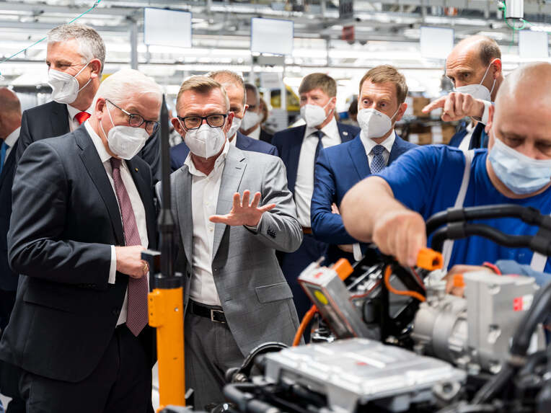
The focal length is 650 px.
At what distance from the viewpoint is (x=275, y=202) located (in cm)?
244

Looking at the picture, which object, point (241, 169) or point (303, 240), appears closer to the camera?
point (241, 169)

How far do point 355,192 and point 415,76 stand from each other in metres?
11.5

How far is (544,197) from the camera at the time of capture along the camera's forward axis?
1.67m

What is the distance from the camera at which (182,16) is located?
554 cm

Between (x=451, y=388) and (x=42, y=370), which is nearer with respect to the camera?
(x=451, y=388)

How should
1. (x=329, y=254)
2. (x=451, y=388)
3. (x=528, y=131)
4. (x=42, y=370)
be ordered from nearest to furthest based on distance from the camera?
(x=451, y=388) → (x=528, y=131) → (x=42, y=370) → (x=329, y=254)

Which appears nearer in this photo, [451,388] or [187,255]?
[451,388]

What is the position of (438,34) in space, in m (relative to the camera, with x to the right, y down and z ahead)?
(2.01, -2.12, 8.03)

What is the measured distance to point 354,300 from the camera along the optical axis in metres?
1.33

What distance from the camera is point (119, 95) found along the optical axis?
7.51 ft

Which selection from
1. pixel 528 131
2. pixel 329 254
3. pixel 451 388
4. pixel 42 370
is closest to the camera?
pixel 451 388

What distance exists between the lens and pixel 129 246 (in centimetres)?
220

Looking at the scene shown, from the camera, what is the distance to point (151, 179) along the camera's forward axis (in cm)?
255

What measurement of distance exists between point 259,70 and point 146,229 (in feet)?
32.3

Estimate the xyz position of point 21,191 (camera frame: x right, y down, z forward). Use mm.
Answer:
(-830, -49, 2138)

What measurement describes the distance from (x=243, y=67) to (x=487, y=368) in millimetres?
10537

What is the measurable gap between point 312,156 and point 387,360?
284cm

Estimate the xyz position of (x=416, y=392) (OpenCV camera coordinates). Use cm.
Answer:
(22, 29, 102)

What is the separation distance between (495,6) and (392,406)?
380 inches

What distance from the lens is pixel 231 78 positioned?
373 centimetres

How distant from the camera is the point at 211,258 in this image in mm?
2350

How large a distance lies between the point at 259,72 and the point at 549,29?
5.14m
